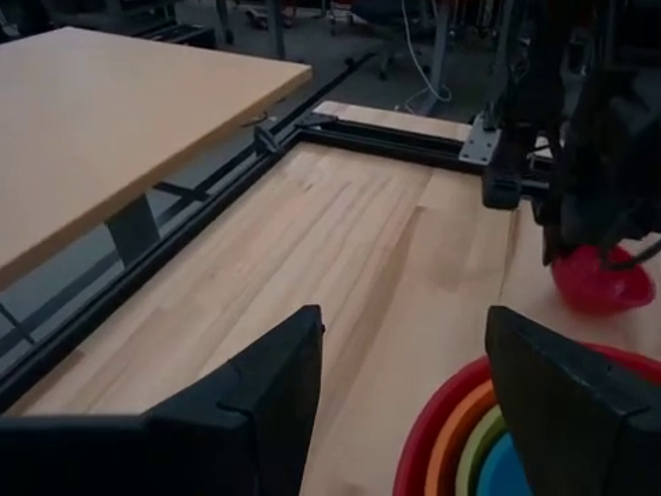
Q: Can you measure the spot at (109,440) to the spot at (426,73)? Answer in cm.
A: 376.1 cm
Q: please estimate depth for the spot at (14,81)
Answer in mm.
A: 957 mm
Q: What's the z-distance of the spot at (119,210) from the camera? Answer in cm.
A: 64.7 cm
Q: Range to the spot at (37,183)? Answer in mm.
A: 651 mm
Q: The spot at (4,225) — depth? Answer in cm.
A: 57.7 cm
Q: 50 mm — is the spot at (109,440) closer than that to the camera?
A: Yes
